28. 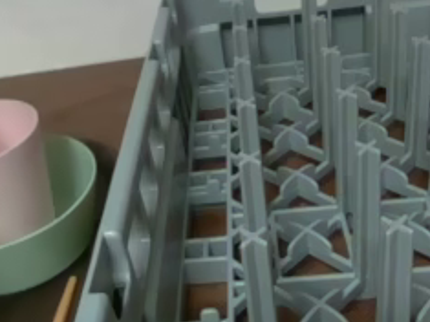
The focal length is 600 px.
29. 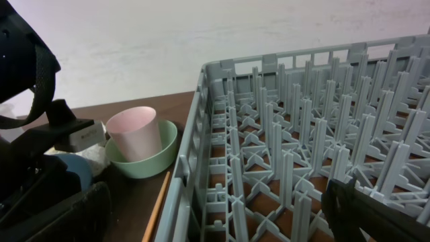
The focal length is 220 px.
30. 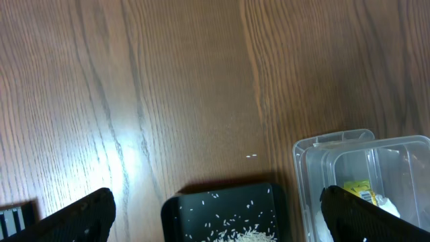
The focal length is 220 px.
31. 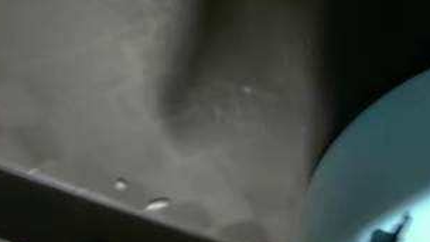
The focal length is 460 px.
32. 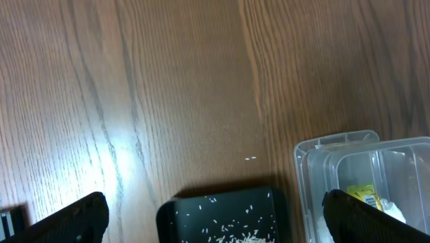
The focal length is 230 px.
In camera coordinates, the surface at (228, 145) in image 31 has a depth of twelve centimetres.
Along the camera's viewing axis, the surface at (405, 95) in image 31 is nine centimetres out.
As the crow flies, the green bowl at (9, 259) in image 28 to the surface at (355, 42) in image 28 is thirty-four centimetres.
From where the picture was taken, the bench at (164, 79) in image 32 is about thirty-six centimetres away.
